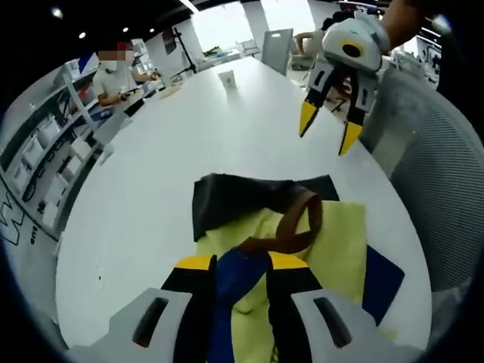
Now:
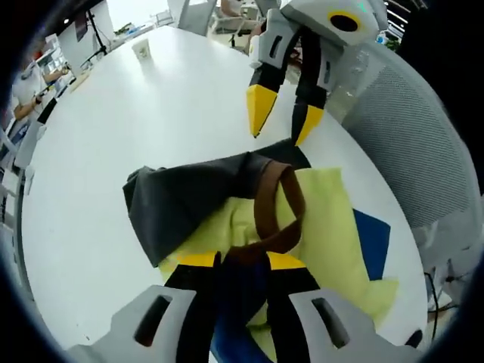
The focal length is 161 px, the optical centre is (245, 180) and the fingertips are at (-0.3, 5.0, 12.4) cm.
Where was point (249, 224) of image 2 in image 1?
[272, 230]
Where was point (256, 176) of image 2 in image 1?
[290, 198]
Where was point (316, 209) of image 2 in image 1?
[331, 234]
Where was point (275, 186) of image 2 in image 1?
[301, 209]
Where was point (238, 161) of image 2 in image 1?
[280, 184]
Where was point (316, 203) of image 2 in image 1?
[333, 229]
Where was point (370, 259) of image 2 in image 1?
[371, 298]
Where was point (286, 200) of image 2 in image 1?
[307, 221]
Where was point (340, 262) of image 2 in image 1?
[338, 287]
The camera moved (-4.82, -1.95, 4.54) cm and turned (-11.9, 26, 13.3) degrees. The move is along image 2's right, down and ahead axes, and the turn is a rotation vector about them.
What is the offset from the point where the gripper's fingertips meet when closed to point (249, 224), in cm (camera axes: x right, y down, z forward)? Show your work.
Same point in image 1: (272, 230)
Lens distortion: small
Without the rotation = (272, 230) rotated by (11.9, -26, -13.3) degrees = (205, 197)
Shift in x = 205 - 249 = -44 px
Pixels from centre = 205 - 245 = -40 px
Depth = (focal length * move right - pixels from centre * move ahead) / shift = (161 * (-4.82) - (-40) * 4.54) / (-44) = (-776.02 - (-181.6)) / (-44) = -594.42 / (-44) = 13.5 cm
Right of the camera = (x - centre x) * depth / focal length = (249 - 245) * 13.5 / 161 = 0.3 cm
Down from the camera = (y - centre y) * depth / focal length = (224 - 180) * 13.5 / 161 = 3.7 cm
From the fingertips = (right, down, depth) - fingertips = (0.3, 3.7, 13.5) - (-0.3, 5.0, 12.4) = (0.6, -1.3, 1.1) cm
Between the fingers? maybe
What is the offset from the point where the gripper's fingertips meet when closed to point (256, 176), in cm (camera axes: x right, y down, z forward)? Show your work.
Same point in image 1: (290, 198)
Lens distortion: small
Without the rotation = (290, 198) rotated by (11.9, -26, -13.3) degrees = (215, 162)
Shift in x = 215 - 256 = -41 px
Pixels from centre = 215 - 245 = -30 px
Depth = (focal length * move right - pixels from centre * move ahead) / shift = (161 * (-4.82) - (-30) * 4.54) / (-41) = (-776.02 - (-136.2)) / (-41) = -639.82 / (-41) = 15.6 cm
Right of the camera = (x - centre x) * depth / focal length = (256 - 245) * 15.6 / 161 = 1.1 cm
Down from the camera = (y - centre y) * depth / focal length = (176 - 180) * 15.6 / 161 = -0.4 cm
From the fingertips = (right, down, depth) - fingertips = (1.1, -0.4, 15.6) - (-0.3, 5.0, 12.4) = (1.4, -5.4, 3.2) cm
Between the fingers? no
